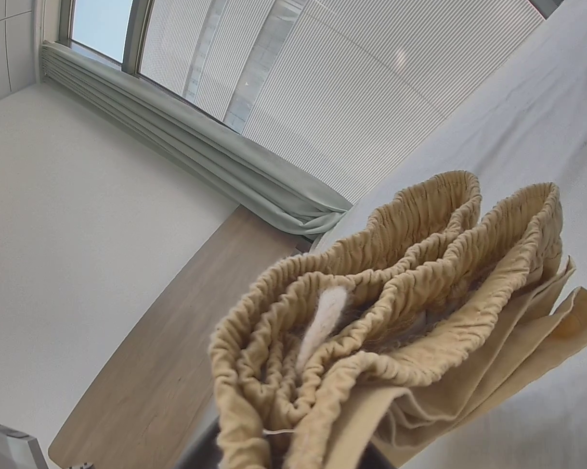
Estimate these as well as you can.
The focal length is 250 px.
I want to know how far pixel column 169, row 48 is from the camera. Tell me briefly.
That's 115.6 centimetres.

Which is the far one, pixel column 153, row 283 or pixel column 150, row 114? Tell me briefly.
Pixel column 150, row 114 is farther.

What's the camera depth reading for pixel column 141, row 48? Tell me briefly.
Roughly 119.1 centimetres from the viewpoint.

Depth reading at pixel column 227, row 75? Tell me briefly.
Roughly 117.6 centimetres from the viewpoint.

Camera-to-pixel column 146, row 451 range? Tell me briefly.
55.3 centimetres or so.

Estimate the true distance between pixel column 141, row 48 and pixel column 77, row 388. Tell me briefly.
Around 180.2 centimetres.

Estimate the distance from the camera to pixel column 77, row 388. Tell me briefly.
Pixel column 77, row 388 sits about 58.0 centimetres away.

